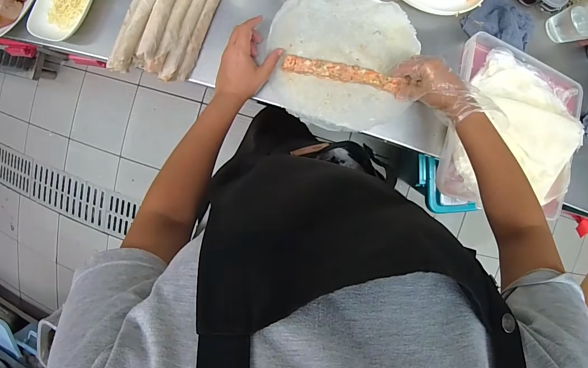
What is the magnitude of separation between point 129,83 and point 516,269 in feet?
4.709

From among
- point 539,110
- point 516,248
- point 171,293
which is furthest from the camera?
point 539,110

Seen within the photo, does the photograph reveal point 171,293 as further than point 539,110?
No

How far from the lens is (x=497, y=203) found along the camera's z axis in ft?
1.202

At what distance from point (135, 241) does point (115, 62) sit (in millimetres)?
300

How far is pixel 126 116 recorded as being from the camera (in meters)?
1.291

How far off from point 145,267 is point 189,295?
9.6 cm

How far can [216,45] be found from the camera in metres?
0.531

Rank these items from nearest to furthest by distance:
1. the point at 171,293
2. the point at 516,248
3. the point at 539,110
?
the point at 171,293 < the point at 516,248 < the point at 539,110

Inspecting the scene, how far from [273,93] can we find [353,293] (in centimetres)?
39.6

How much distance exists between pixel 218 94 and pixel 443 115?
338 millimetres

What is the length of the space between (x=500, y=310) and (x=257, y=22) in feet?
1.592

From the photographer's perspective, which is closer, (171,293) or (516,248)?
(171,293)

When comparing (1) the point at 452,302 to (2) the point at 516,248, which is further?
(2) the point at 516,248

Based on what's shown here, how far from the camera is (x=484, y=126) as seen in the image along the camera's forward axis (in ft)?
1.365

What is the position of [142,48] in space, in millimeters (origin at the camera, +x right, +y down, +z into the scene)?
(-231, -193, 447)

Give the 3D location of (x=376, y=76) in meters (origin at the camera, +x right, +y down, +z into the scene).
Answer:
(0.130, -0.172, 0.522)

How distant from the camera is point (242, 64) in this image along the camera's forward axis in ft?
1.553

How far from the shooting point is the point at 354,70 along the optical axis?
52.2 centimetres

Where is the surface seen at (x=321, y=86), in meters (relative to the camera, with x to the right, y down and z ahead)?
(0.042, -0.156, 0.536)

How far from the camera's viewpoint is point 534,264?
1.001ft

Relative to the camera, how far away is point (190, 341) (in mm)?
177

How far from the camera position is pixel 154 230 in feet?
1.144
